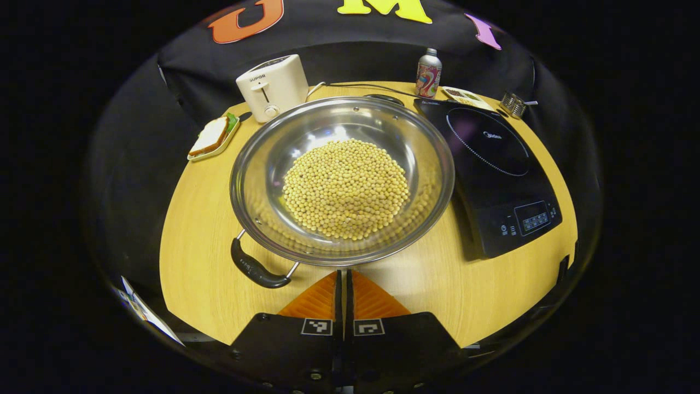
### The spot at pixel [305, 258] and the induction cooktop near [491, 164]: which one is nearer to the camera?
The spot at pixel [305, 258].

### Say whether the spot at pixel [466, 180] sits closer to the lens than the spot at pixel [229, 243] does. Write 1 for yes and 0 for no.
1

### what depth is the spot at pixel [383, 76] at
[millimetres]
465 mm.

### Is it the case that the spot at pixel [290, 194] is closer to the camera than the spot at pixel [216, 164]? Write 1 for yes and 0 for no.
1

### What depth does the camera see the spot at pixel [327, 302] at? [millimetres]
93 mm.

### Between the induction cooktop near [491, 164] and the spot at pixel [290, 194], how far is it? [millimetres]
290 mm.

